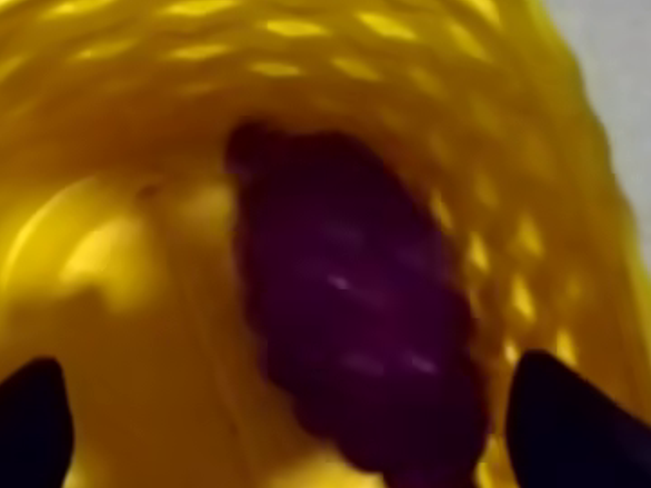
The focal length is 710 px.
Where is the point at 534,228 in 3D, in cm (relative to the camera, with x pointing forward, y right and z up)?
(15.7, 4.8, 0.3)

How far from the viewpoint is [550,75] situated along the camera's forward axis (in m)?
0.133

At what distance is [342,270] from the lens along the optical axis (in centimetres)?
17.6

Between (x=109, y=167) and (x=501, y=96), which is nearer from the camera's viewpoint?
(x=501, y=96)

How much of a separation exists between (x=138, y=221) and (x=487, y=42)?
0.404 feet

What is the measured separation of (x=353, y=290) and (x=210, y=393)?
6.7 centimetres

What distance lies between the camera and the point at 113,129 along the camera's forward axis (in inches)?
7.62

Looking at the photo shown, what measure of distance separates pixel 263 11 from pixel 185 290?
0.093 metres

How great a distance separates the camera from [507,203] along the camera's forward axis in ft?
0.534

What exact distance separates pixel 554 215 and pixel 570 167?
1.4cm

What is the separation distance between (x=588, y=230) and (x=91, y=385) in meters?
0.152

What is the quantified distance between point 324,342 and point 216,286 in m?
0.053

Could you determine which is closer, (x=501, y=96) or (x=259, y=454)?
(x=501, y=96)

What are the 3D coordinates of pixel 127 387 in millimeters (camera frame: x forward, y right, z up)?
(210, -61, -45)

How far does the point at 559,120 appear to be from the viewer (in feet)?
0.449

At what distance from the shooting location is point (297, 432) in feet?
0.712

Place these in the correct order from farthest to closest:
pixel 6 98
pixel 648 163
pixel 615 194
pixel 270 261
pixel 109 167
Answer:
pixel 648 163 > pixel 109 167 > pixel 270 261 > pixel 6 98 > pixel 615 194

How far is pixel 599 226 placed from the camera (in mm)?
136

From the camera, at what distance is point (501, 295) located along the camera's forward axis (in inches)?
6.83

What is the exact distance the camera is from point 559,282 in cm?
15.4

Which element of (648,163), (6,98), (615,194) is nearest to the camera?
(615,194)

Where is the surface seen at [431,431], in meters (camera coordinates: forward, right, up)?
(0.178, 0.028, -0.049)

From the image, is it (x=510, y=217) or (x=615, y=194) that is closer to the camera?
(x=615, y=194)
